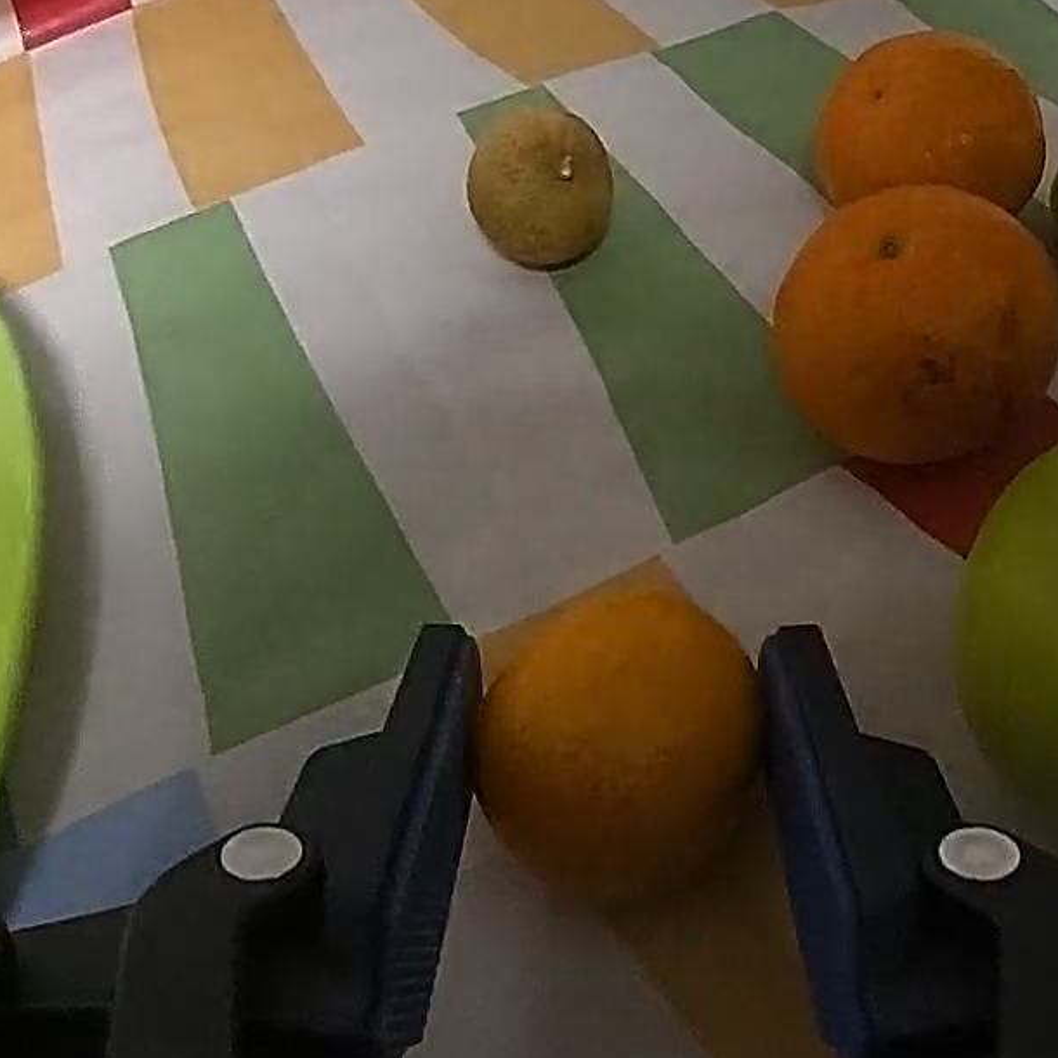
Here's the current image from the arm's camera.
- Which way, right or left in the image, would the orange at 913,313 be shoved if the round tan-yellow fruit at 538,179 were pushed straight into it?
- right
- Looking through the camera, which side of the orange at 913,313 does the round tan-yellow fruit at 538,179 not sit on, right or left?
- right
